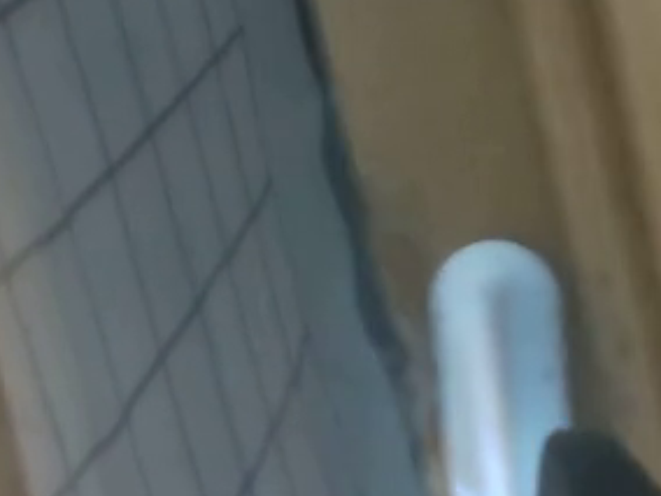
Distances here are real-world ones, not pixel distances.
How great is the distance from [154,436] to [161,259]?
2.8 centimetres

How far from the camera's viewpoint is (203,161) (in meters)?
0.204

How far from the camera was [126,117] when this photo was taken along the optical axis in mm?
206

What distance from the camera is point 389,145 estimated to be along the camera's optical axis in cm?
18.9

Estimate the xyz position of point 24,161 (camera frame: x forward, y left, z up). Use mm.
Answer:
(212, 47, 13)

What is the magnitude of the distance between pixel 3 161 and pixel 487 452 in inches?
3.37

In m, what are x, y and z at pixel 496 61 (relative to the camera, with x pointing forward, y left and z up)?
(0.180, -0.021, 0.024)

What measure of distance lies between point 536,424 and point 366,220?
3.5 centimetres

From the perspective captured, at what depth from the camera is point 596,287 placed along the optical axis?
0.181 meters

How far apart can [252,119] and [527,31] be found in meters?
0.042

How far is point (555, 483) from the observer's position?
107 mm

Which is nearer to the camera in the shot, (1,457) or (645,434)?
(645,434)

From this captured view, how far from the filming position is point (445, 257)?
18.9 cm

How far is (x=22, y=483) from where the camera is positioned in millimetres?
221

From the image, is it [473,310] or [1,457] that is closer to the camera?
[473,310]

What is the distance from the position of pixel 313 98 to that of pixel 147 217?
3.3cm

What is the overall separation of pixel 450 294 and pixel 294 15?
0.044 m

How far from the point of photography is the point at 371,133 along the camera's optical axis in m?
0.189

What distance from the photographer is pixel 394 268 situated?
0.193m

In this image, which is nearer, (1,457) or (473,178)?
(473,178)

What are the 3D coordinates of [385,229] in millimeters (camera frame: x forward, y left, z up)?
(192, -7, 3)
